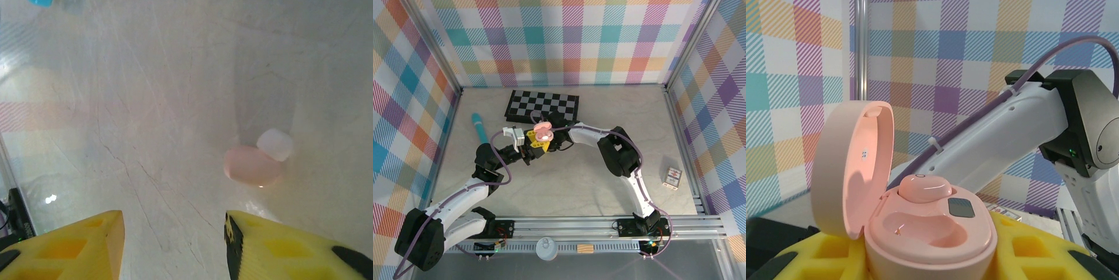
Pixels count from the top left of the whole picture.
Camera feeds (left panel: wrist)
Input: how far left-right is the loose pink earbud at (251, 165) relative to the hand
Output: Estimate: 3.3 centimetres to the right.
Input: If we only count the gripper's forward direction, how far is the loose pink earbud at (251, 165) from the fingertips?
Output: The loose pink earbud at (251, 165): 1.9 centimetres.
